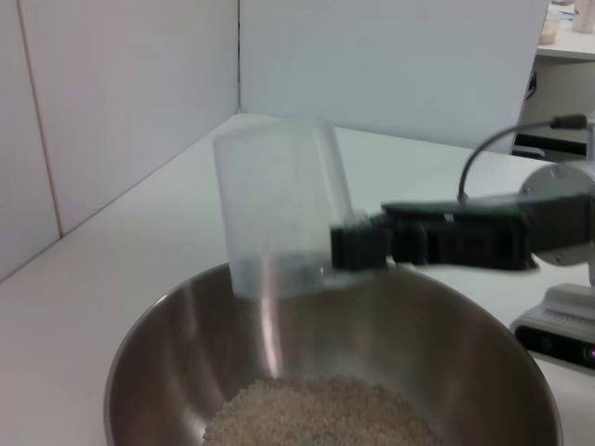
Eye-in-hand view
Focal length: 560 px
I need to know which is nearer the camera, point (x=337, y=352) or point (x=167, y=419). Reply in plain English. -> Point (x=167, y=419) is closer to the camera.
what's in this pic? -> A black gripper is holding a translucent white cup above a metal bowl with a pale, grain-like material in it, on a white surface.
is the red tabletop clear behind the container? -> The tabletop is white, not red.
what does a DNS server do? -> Translates domain names to IP addresses
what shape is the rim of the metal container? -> Round
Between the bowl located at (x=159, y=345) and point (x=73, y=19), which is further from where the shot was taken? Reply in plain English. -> Point (x=73, y=19) is deeper.
